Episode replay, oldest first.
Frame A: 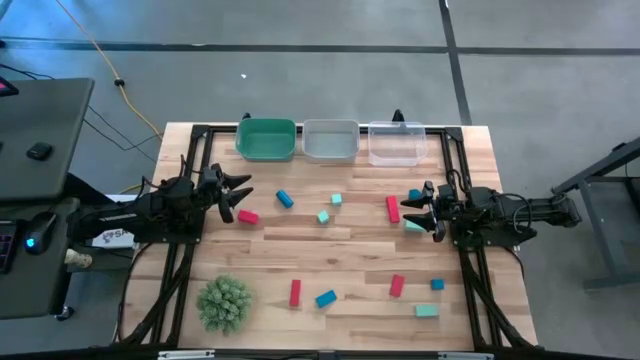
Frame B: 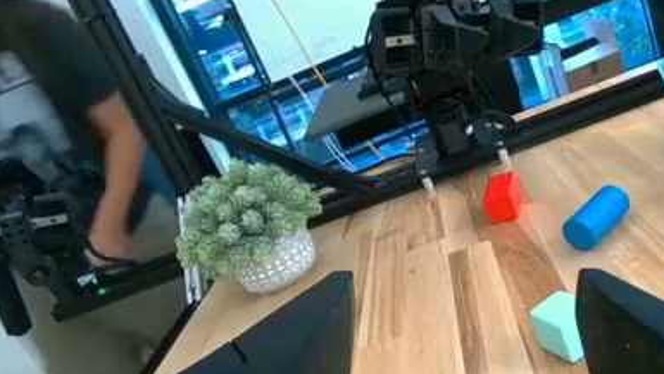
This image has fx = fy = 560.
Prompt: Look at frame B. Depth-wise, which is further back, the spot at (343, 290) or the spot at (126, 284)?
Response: the spot at (126, 284)

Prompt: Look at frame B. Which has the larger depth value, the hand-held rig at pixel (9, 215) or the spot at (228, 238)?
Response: the hand-held rig at pixel (9, 215)

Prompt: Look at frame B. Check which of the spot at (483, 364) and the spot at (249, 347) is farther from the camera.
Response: the spot at (483, 364)

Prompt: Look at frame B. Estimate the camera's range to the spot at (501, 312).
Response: 0.414 m

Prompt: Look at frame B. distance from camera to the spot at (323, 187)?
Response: 0.833 m

